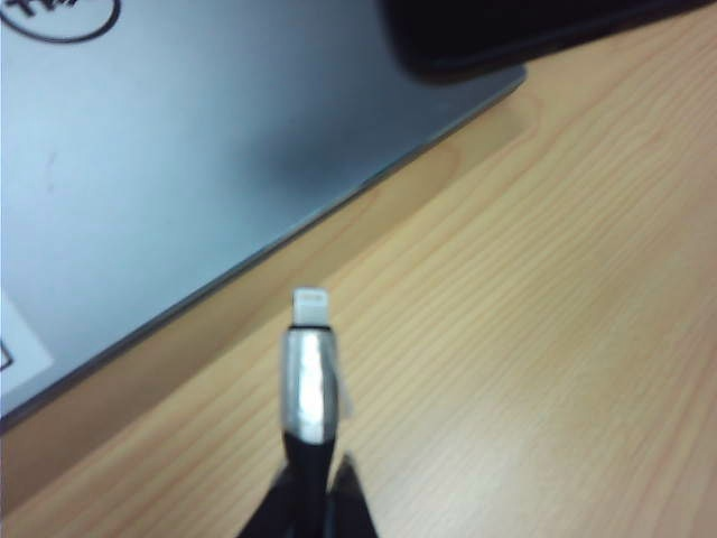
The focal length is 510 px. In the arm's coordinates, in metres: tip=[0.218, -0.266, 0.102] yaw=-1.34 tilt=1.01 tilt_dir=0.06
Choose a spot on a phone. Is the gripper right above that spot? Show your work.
Phone: at (449, 38)
Spot straight below the gripper: (318, 474)
Gap right in the image ≈ 0.016 m
Gap up in the image ≈ 0.081 m
Image right, in the arm's axes = (cos(yaw), sin(yaw)) = (cos(-1.34), sin(-1.34)) = (0.229, -0.973)
Image up, in the arm's axes = (-sin(yaw), cos(yaw)) = (0.973, 0.229)
Move = gap right · image right + gap up · image up = 0.016 · (0.229, -0.973) + 0.081 · (0.973, 0.229) = (0.082, 0.003) m
New position = tip + move = (0.218, -0.266) + (0.082, 0.003) = (0.300, -0.263) m
Length of the move = √(0.082² + 0.003²) = 0.082 m
Lined up (within 0.02 m)? 0.082 ≥ 0.02, so no
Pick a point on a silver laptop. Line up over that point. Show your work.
Silver laptop: at (180, 135)
Spot straight below the gripper: (318, 474)
Gap right in the image ≈ -0.045 m
Gap up in the image ≈ 0.108 m
Image right, in the arm's axes = (cos(yaw), sin(yaw)) = (cos(-1.34), sin(-1.34)) = (0.229, -0.973)
Image up, in the arm's axes = (-sin(yaw), cos(yaw)) = (0.973, 0.229)
Move = gap right · image right + gap up · image up = -0.045 · (0.229, -0.973) + 0.108 · (0.973, 0.229) = (0.095, 0.069) m
New position = tip + move = (0.218, -0.266) + (0.095, 0.069) = (0.313, -0.197) m
Length of the move = √(0.095² + 0.069²) = 0.117 m
Lined up to begin with (within 0.02 m)? 0.117 ≥ 0.02, so no
